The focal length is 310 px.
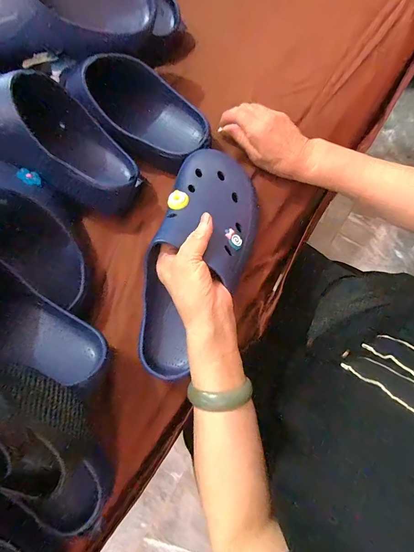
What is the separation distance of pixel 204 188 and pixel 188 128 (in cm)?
11.7

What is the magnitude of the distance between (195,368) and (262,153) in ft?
0.908

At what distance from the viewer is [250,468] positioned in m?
0.284

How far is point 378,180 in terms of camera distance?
371 millimetres

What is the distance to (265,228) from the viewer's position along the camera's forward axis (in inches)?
16.34

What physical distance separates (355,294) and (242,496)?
28.4cm

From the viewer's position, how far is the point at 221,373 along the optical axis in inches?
11.71

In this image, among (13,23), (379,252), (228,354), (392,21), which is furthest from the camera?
(379,252)

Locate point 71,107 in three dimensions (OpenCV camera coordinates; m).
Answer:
(-0.168, -0.209, 0.379)

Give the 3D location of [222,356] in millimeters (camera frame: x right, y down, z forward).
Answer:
(16, 80, 302)

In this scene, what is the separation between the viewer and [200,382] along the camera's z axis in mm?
300

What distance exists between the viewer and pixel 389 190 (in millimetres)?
366

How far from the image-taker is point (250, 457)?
0.946ft

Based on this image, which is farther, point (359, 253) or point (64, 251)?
point (359, 253)

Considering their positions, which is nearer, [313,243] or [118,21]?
[118,21]

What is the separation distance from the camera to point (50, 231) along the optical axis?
1.177 feet

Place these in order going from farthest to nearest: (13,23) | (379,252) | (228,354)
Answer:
(379,252) > (13,23) > (228,354)

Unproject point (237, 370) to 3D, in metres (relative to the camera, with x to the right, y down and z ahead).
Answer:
(0.031, 0.095, 0.309)

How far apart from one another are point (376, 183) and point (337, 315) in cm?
16.8

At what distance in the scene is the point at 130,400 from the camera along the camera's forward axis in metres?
0.384

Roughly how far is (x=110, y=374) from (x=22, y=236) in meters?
0.188

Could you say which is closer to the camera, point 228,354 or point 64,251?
point 228,354
